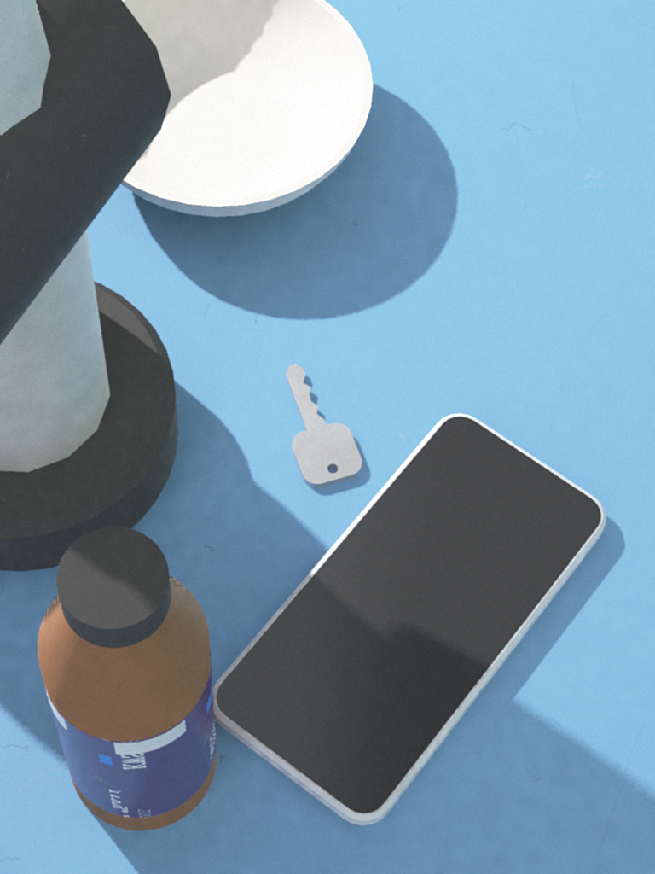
Depth of the phone @ 408,618 from the viewer, in cm? Leave out the unit. Answer: 62.0
Quick one: depth of the bowl @ 250,102, in cm? Leave out the unit. Answer: 73.6
In this photo, does the bottle @ 130,681 lie less than 120 centimeters from the point the shot was taken from? Write 1 for yes and 0 for no. Answer: 1
Which sits in front relative to the camera, the spot at pixel 130,597 or the key @ 321,440? Answer: spot at pixel 130,597
does the spot at pixel 153,312 sit further than 50 centimeters away from the lens
Write 1 for yes and 0 for no. Answer: 1
dist the bowl @ 250,102 to the phone @ 408,618, in cm? Leave out the unit. Answer: 24.1
